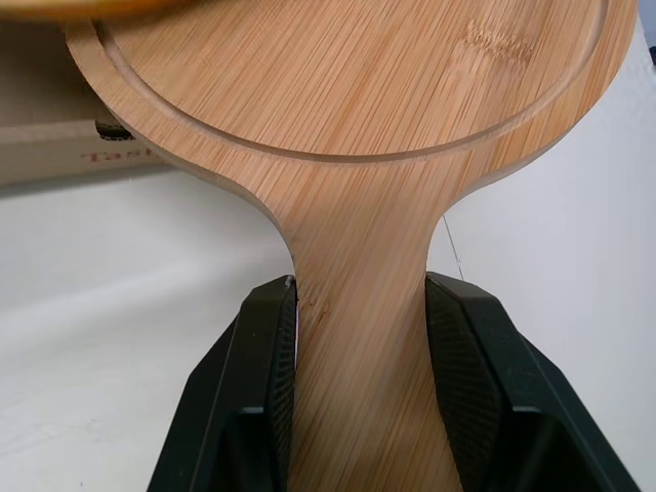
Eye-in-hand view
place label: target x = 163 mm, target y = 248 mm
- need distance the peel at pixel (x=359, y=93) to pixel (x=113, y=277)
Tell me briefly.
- approx 4.8 inches
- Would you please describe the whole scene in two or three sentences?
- Two black gripper fingers are on either side of the handle of a light wooden board, which has a rounded top with a curved groove. The board is above a pale, whitish surface. Part of a box with reddish lettering is at the left, and the edge of a yellow-orange object is at the top left.
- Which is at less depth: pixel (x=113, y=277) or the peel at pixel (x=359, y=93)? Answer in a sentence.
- The closer one is the peel at pixel (x=359, y=93).
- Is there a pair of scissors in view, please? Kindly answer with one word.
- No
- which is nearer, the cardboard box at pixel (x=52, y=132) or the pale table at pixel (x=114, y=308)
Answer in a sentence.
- The cardboard box is closest.
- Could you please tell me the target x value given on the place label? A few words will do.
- 163 mm
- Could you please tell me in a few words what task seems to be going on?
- Gripping a wooden board's handle
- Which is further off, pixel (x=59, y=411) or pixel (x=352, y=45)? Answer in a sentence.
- The more distant is pixel (x=59, y=411).
